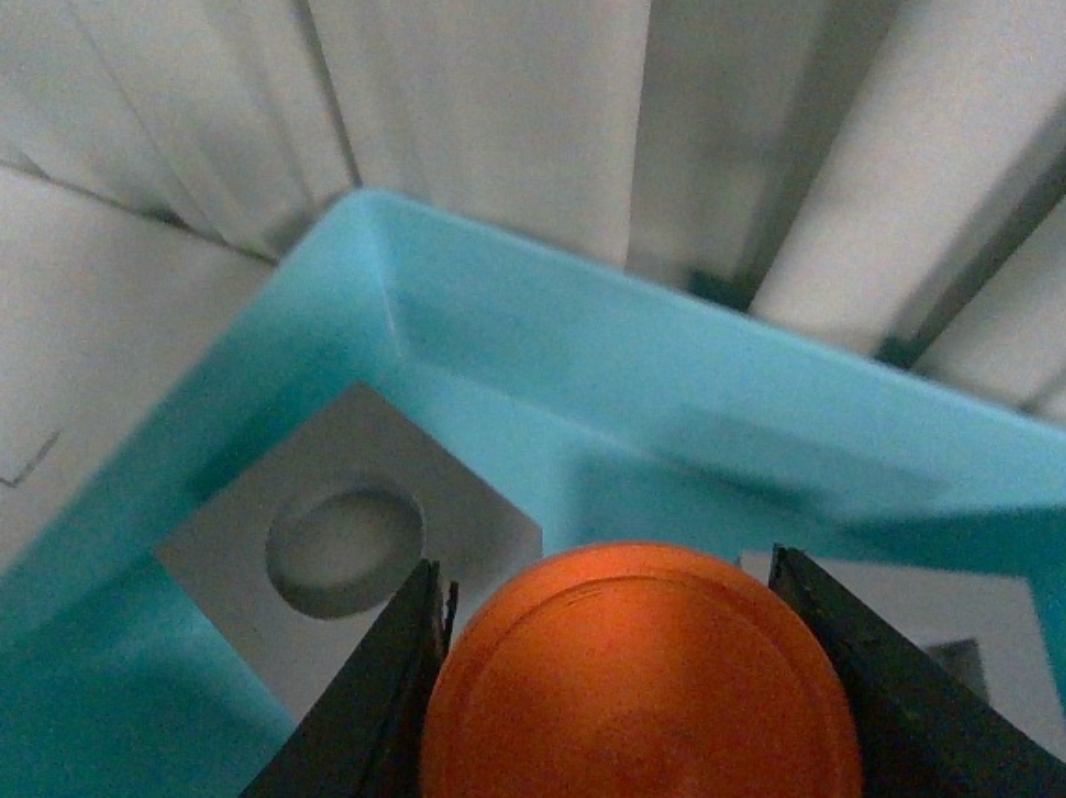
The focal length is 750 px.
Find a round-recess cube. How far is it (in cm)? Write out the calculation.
Pixel: (343, 544)
Edge pixels: (234, 647), (455, 459)
Span in the image = sqrt((455 - 234)^2 + (647 - 459)^2) = 290 px
Actual span: about 8.6 cm
Distance from the camera = focal length * actual span / span in the image = 750 * 8.6 / 290 = 22.2 cm
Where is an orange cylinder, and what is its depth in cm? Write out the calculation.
Pixel: (638, 705)
Edge pixels: (432, 694), (844, 694)
Span in the image = 844 - 432 = 412 px
Actual span: about 4.2 cm
Distance from the camera = focal length * actual span / span in the image = 750 * 4.2 / 412 = 7.6 cm
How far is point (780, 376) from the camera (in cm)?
25.5
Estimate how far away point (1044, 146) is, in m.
0.181
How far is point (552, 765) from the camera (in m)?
0.073
